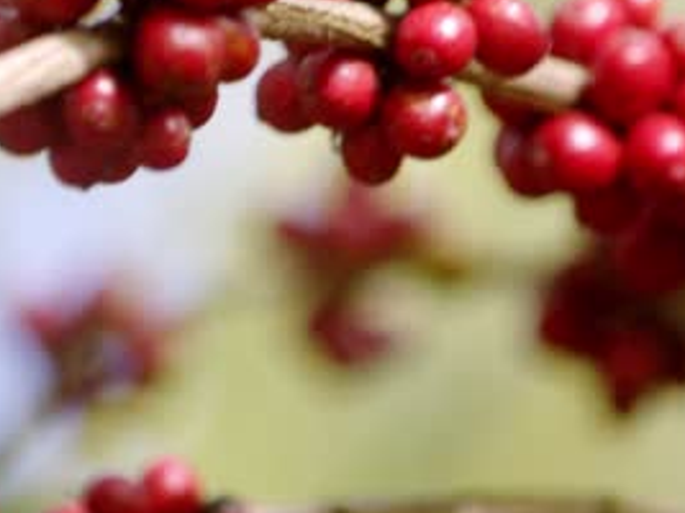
The segment joining the cluster of coffee cherries at [622, 329] and the ripe red berry at [632, 75] has a length of 16 centimeters.
The depth of the ripe red berry at [632, 75] is 53 centimeters.
